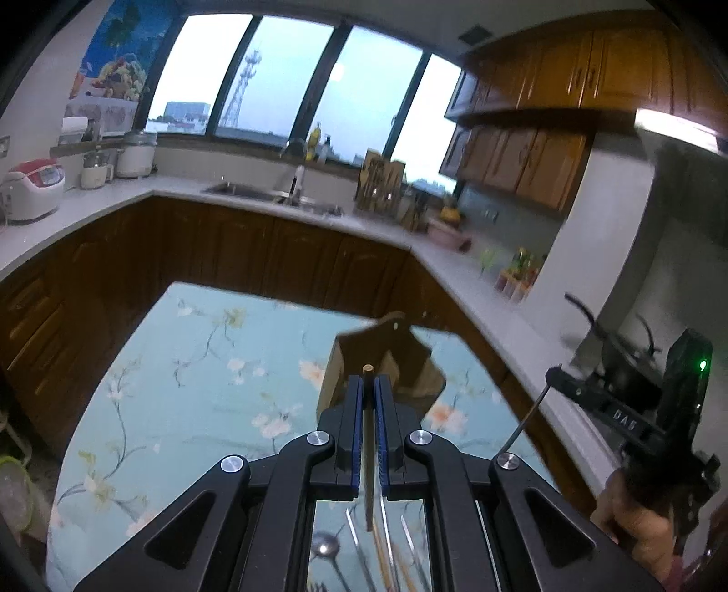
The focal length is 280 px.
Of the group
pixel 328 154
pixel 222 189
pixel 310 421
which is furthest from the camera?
pixel 328 154

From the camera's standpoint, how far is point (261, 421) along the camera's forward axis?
382 mm

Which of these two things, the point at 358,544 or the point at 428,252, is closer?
the point at 358,544

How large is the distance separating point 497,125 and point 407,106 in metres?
0.726

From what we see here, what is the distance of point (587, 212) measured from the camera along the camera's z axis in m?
0.748

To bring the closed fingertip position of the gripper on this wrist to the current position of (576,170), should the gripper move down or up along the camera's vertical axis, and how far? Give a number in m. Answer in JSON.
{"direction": "up", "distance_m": 0.571}

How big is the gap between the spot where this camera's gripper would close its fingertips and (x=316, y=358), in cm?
43.4

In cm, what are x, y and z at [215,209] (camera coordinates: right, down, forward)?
(-73.1, -49.5, 115.4)

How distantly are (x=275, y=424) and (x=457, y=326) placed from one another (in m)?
0.734

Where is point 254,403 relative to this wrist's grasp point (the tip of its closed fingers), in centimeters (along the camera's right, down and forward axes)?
(-18.0, 10.9, 27.6)

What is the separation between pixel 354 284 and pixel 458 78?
1.760 m

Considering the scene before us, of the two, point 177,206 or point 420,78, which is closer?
point 177,206

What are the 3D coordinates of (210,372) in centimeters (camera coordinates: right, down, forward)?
(-26.6, 10.2, 41.9)

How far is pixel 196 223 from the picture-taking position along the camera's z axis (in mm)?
1161

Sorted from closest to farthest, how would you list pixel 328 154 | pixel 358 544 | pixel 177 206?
pixel 358 544 → pixel 177 206 → pixel 328 154

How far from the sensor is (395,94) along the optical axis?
154.9 centimetres

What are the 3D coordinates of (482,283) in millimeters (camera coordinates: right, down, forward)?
(553, -140, 1281)

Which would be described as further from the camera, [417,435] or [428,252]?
[428,252]

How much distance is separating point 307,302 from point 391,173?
92.3 centimetres

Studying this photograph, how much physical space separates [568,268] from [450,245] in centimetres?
96.5

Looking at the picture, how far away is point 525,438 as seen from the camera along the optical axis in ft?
1.660

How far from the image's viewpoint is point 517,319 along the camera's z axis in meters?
1.021

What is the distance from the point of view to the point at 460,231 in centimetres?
195.5

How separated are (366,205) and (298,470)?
5.658 ft

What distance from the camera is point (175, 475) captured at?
25.4cm

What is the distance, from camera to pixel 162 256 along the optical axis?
1194mm

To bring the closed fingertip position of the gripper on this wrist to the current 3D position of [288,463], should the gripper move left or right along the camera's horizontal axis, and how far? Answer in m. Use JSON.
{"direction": "left", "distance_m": 0.020}
